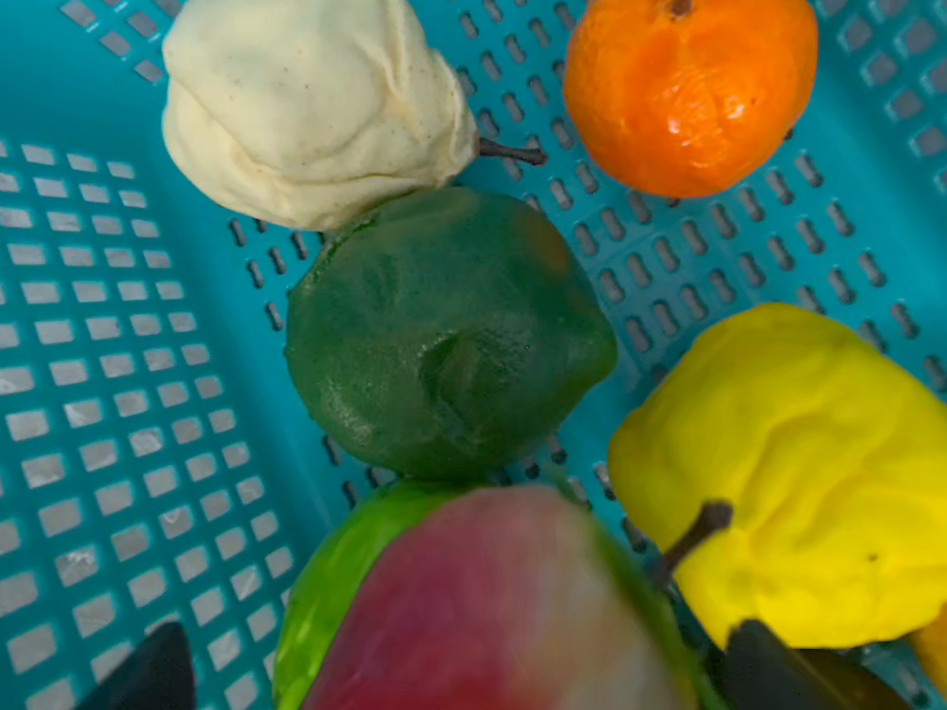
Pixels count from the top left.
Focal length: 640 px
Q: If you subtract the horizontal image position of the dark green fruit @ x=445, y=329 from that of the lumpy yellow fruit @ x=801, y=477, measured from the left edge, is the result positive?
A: yes
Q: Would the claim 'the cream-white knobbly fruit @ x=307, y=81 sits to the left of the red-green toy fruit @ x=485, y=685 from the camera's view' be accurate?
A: yes
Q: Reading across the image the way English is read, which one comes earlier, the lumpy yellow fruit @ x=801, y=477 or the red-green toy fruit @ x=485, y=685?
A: the red-green toy fruit
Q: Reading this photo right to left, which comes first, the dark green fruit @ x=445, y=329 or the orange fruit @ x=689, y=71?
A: the orange fruit
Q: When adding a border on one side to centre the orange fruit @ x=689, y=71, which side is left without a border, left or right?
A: left
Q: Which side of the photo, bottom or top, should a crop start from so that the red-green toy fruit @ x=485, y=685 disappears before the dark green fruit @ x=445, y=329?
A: bottom
